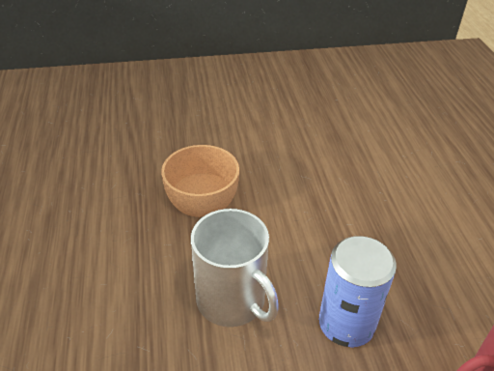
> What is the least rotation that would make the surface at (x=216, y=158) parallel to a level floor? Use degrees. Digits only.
85
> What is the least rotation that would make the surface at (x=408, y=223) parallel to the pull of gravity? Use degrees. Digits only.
90
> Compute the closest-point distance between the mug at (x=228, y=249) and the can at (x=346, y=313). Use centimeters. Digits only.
5.4
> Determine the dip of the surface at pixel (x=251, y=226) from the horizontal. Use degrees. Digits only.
90
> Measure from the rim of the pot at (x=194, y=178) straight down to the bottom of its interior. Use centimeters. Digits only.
4.6
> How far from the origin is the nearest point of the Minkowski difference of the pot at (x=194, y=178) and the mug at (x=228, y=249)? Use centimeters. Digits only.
8.6
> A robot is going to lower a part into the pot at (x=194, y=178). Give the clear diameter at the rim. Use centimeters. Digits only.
10.1
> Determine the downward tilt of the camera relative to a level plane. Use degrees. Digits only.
43
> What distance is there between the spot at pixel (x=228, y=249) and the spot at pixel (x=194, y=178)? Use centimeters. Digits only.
18.2
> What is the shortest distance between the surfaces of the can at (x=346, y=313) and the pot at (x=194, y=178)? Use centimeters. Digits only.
19.4
